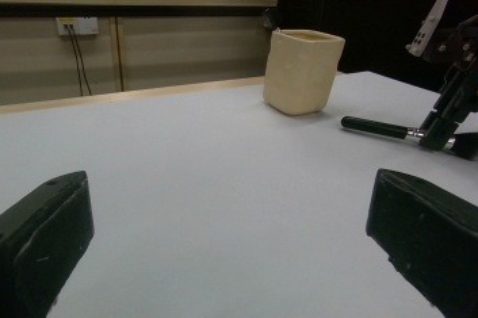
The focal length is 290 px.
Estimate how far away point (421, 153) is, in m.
0.362
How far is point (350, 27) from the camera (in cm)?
116.8
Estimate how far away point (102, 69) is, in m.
1.456
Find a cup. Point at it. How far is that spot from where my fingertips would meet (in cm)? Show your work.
Where the fingertips would meet: pixel (225, 182), depth ≈ 11.4 cm
Cup: pixel (303, 72), depth ≈ 39.8 cm
Forward = object depth − fingertip depth = 39.8 − 11.4 = 28.4 cm
Right of the fingertips ≈ 13.0 cm
Down from the fingertips ≈ -13.0 cm
Straight-line distance = √(forward² + right² + down²) = √(28.4² + 13.0² + (-13.0)²) = 33.8 cm
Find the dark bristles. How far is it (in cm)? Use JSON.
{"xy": [470, 145], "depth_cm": 33.9}
